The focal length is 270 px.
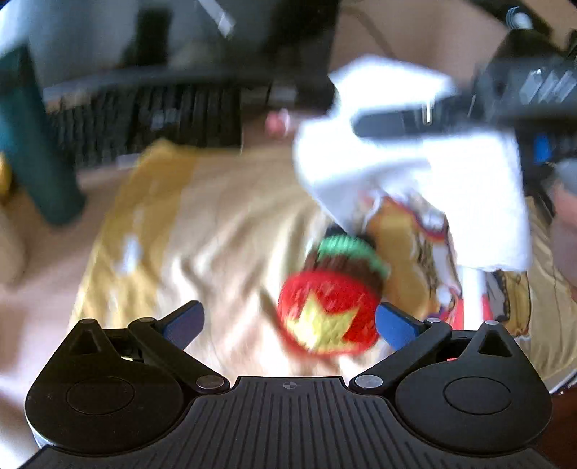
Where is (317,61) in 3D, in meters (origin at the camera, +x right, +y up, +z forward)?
(0.033, 0.206, 0.269)

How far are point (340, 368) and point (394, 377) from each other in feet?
0.484

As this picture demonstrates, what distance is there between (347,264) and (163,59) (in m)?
0.316

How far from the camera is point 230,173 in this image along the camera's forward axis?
29.8 cm

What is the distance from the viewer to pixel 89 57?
0.740 feet

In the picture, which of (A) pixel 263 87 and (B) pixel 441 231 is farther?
(A) pixel 263 87

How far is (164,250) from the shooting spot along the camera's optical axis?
0.768ft

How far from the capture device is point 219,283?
0.730ft

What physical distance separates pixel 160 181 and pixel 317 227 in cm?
18.3

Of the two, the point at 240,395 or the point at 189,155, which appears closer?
the point at 240,395

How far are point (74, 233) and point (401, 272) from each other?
1.147ft

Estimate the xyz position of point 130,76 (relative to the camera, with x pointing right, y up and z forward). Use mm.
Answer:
(-208, 211, 263)

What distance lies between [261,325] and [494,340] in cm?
17.0

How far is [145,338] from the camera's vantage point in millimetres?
75

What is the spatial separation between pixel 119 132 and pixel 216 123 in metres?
0.133

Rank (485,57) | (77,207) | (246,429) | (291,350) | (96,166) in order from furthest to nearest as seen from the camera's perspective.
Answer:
(485,57)
(96,166)
(77,207)
(291,350)
(246,429)

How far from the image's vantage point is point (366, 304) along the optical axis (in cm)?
16.8

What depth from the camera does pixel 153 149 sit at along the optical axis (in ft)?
0.911

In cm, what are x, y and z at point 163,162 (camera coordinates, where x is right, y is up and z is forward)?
(-14.9, 8.8, 28.8)

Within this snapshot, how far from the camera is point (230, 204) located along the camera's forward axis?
0.895ft

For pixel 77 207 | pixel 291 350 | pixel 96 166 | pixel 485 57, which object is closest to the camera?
pixel 291 350

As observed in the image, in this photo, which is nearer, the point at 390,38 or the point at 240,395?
the point at 240,395

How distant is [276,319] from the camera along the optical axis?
0.688 feet
